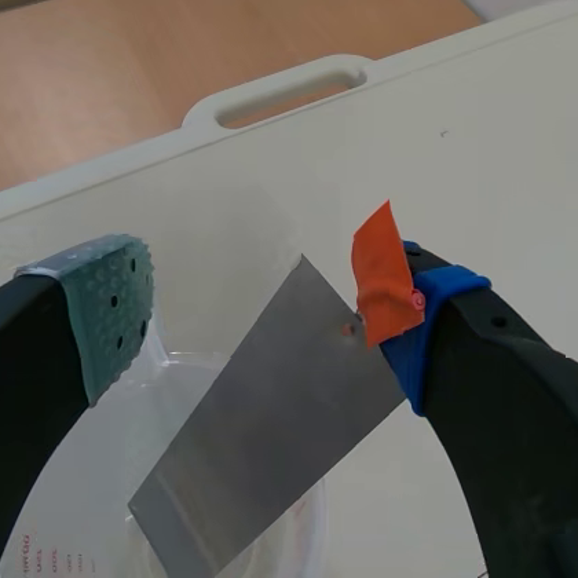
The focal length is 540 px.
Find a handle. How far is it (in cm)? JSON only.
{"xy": [251, 97], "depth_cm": 35.5}
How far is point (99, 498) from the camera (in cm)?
23.0
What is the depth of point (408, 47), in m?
0.705
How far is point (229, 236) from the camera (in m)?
0.295
